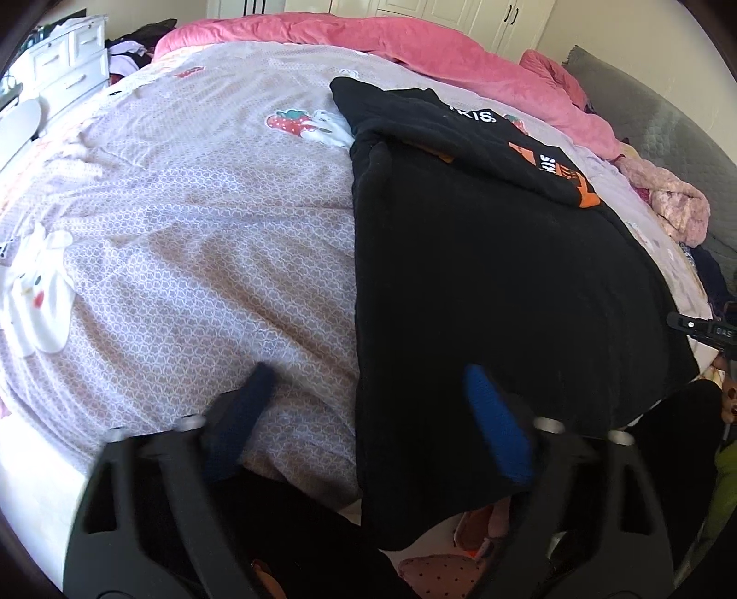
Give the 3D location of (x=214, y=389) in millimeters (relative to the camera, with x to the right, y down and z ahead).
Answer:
(-59, 37, 94)

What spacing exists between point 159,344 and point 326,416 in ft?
0.256

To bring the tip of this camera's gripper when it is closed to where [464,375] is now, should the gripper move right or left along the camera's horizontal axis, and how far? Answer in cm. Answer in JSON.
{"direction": "right", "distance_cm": 4.2}

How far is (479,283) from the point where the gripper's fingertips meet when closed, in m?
0.074

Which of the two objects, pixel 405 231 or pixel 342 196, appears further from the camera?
pixel 342 196

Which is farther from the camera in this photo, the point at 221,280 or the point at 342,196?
the point at 342,196

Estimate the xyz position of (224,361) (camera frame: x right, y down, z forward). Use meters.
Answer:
(-0.057, 0.027, 0.100)

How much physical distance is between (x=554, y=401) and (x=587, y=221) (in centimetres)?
24.9

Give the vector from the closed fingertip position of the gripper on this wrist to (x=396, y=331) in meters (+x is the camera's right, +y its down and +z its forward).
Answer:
(0.012, -0.019, -0.016)

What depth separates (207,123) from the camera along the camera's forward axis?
8.00 inches

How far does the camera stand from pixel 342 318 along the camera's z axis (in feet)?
0.406

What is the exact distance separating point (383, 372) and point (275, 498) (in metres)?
0.072

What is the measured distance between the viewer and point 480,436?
10.6cm

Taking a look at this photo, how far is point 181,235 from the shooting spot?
12.1 centimetres

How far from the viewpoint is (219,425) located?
0.226 feet

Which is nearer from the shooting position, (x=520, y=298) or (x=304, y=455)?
(x=304, y=455)

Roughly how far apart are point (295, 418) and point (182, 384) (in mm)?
49

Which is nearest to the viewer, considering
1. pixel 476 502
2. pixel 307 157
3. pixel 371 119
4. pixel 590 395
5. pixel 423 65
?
pixel 476 502

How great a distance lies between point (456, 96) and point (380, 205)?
0.439m

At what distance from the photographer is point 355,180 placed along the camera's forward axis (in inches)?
6.80

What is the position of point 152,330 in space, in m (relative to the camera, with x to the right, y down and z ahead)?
(-0.094, 0.016, 0.097)

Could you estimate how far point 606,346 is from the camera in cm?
14.8

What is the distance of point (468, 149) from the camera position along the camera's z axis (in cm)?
22.5

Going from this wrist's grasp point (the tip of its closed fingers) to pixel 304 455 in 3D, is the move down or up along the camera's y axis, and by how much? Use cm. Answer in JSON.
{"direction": "down", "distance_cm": 3.4}

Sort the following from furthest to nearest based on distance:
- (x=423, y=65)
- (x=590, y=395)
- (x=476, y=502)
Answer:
(x=423, y=65) > (x=590, y=395) > (x=476, y=502)

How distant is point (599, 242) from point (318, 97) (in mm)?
361

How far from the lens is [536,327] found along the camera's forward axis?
142mm
